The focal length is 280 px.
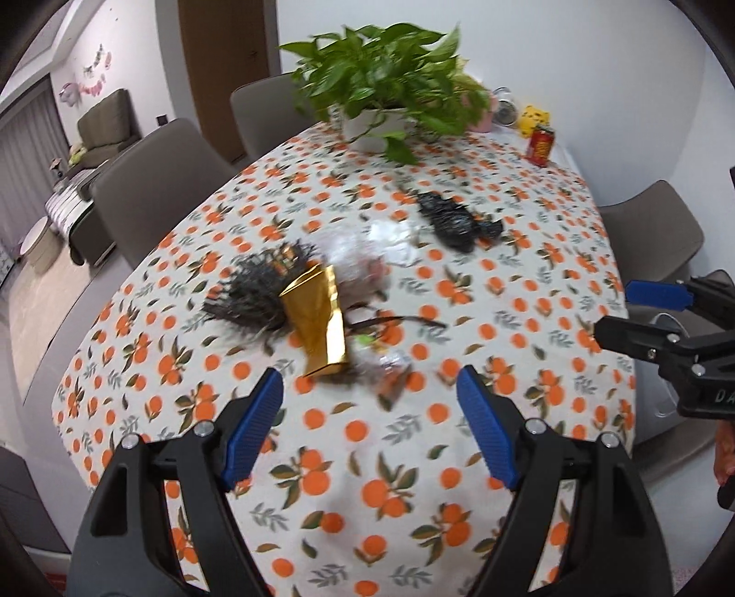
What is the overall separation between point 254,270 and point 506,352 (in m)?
0.29

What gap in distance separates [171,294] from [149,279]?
7.2 centimetres

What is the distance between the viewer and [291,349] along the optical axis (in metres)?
0.29

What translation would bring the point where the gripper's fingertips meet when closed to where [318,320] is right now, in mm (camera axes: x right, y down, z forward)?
(-49, -13, 138)

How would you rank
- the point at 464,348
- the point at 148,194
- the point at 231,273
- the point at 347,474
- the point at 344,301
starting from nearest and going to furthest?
the point at 347,474, the point at 464,348, the point at 344,301, the point at 231,273, the point at 148,194

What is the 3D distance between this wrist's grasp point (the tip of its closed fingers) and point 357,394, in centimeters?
14.4

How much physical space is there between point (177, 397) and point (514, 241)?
509mm

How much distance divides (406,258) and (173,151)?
0.70 meters

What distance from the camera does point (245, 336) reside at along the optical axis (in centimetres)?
29.6

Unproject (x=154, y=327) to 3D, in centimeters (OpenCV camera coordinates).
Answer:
(-28.9, 3.9, 29.6)

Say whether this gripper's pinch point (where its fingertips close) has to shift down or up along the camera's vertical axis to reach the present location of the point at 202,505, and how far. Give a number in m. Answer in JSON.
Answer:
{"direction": "down", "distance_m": 0.016}

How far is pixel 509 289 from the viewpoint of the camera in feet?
1.11

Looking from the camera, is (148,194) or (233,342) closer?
(233,342)

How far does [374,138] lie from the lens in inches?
20.62

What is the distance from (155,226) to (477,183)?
2.433 feet

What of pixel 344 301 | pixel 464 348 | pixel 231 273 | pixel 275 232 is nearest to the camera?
pixel 464 348

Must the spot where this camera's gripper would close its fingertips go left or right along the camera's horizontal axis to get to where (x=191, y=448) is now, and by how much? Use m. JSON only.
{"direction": "left", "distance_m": 0.053}

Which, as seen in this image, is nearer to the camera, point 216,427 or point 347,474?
point 216,427

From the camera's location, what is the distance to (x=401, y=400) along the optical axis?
10.15 inches

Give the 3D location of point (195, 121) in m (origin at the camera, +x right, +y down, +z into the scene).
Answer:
(-1.316, -1.331, 1.507)

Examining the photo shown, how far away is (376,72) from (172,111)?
194.2 centimetres

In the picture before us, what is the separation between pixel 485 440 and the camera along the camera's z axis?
0.08 metres

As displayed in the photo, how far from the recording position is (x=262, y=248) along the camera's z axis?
1.247 feet

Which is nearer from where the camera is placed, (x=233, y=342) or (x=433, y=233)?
(x=233, y=342)

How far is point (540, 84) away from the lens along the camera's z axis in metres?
0.63

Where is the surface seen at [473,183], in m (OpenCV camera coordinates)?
(0.204, -0.225, 0.495)

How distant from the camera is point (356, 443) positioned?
233 millimetres
